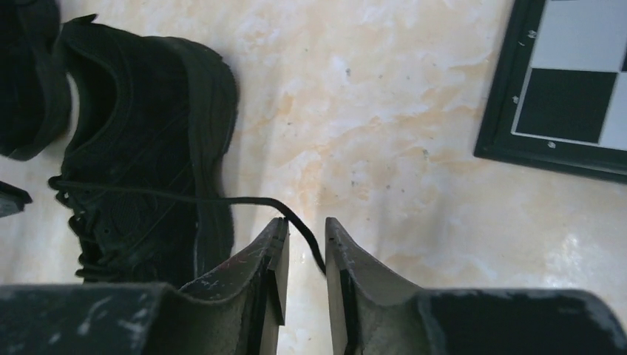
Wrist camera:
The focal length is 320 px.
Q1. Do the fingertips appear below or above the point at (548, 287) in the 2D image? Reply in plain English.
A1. The fingertips appear above the point at (548, 287) in the 2D image.

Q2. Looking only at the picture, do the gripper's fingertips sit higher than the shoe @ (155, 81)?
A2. No.

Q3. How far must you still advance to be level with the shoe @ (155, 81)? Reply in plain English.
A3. To be level with the shoe @ (155, 81), the gripper must still advance 11.5 centimetres.

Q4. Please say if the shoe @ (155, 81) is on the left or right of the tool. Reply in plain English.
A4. The side of the gripper that the shoe @ (155, 81) is on is the left.

